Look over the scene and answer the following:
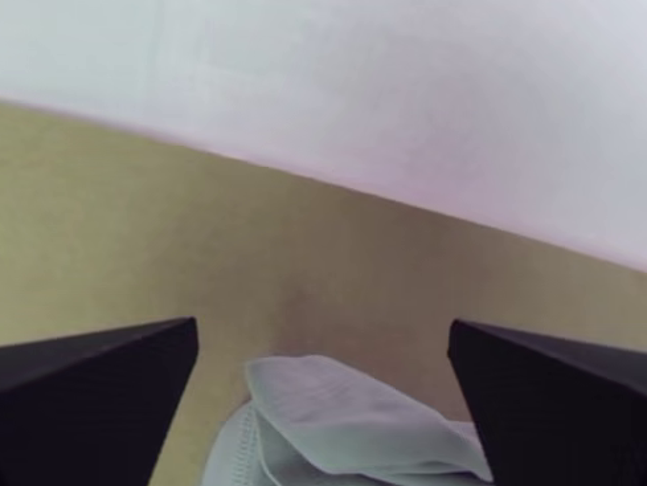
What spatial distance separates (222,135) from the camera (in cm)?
22.1

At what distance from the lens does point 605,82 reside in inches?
7.33

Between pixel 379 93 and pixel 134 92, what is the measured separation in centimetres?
11.6

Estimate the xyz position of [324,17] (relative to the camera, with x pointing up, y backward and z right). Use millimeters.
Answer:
(90, -168, 1)

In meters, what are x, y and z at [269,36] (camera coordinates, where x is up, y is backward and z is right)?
(0.085, -0.175, -0.023)

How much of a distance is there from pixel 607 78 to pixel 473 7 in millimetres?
85

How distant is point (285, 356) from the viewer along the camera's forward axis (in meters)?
0.175

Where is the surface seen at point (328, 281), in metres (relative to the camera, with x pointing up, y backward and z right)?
(-0.017, -0.206, 0.002)

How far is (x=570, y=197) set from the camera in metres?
0.260

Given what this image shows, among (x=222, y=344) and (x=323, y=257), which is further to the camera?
(x=323, y=257)

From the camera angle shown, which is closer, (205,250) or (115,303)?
(115,303)

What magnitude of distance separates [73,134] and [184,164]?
0.059 metres

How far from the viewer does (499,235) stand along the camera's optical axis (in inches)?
10.28

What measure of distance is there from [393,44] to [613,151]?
152mm

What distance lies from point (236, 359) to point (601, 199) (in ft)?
0.802

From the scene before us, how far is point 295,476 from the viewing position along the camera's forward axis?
0.150m

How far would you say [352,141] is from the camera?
0.741 ft

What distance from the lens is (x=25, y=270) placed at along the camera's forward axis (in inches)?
6.16

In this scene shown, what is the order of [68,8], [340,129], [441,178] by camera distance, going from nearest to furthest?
1. [68,8]
2. [340,129]
3. [441,178]

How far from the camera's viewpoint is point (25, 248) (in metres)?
0.160

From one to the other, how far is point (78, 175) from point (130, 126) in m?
0.042

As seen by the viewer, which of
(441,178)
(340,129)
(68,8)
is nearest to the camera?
(68,8)

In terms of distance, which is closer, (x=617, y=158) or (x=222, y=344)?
(x=222, y=344)
